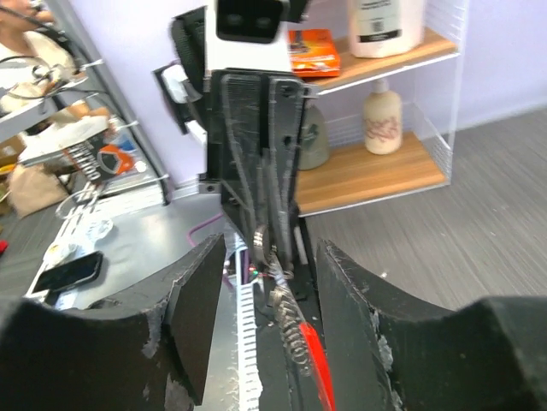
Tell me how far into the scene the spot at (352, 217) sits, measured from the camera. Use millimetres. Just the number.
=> 627
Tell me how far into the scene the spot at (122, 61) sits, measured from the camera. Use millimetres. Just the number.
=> 640
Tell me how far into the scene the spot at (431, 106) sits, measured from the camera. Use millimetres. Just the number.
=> 735
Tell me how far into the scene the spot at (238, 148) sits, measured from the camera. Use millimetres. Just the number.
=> 211
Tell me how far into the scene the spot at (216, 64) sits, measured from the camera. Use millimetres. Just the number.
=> 216
